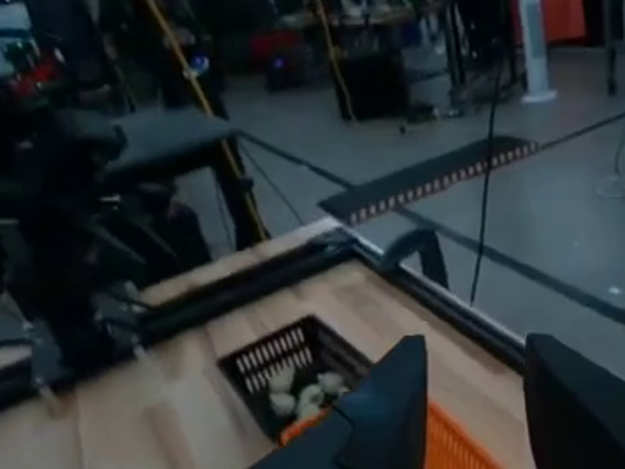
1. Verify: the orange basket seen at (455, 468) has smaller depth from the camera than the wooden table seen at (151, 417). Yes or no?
Yes.
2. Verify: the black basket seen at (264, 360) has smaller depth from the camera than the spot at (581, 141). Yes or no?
Yes.
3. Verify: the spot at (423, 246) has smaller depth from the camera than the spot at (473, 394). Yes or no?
No.
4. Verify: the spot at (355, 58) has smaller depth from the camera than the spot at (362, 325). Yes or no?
No.
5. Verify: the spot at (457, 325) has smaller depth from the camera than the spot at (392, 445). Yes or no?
No.
